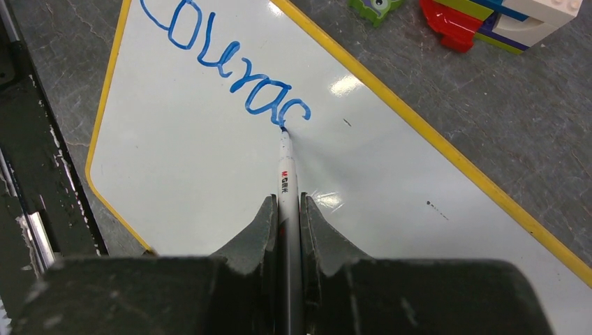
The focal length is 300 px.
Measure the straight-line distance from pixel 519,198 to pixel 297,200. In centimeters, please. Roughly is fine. 33 cm
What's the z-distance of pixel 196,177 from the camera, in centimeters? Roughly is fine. 24 cm
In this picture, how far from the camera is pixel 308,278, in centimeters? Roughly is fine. 8 cm
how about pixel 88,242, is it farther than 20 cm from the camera yes
